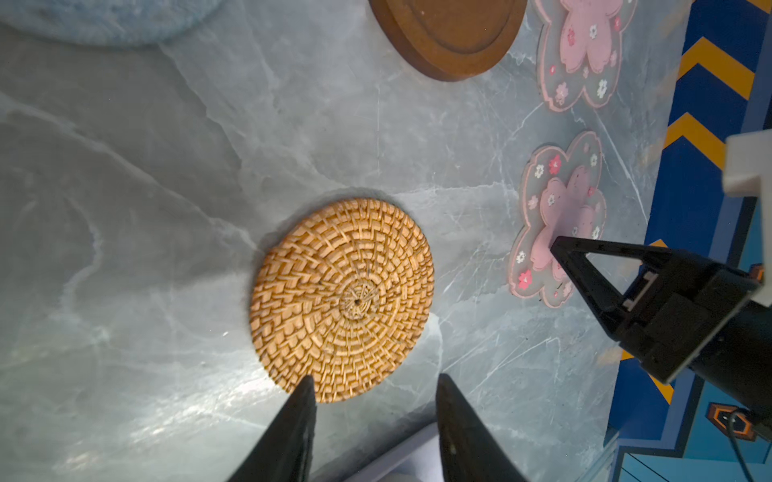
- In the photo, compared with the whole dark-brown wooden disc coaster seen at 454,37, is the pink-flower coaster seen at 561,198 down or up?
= down
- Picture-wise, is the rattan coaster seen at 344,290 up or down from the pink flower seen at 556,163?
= down
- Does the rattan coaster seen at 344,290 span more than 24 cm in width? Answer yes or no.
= no
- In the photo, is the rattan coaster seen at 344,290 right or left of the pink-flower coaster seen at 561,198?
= left
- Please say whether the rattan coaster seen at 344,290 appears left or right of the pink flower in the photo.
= left
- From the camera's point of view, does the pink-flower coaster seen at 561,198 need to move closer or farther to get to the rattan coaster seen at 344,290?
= closer
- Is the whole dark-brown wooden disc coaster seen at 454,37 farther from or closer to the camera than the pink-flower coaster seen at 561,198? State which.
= closer
